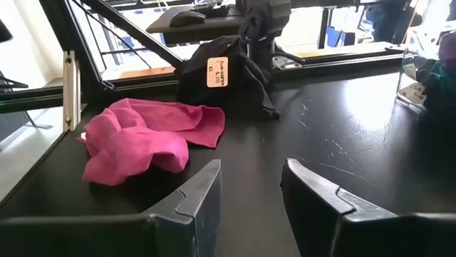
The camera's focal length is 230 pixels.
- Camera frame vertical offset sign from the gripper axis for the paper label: up
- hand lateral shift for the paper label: left: 0.035 m
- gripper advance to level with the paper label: 0.294 m
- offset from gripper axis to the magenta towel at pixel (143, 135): left: 0.113 m and down: 0.045 m
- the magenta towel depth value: 0.267 m
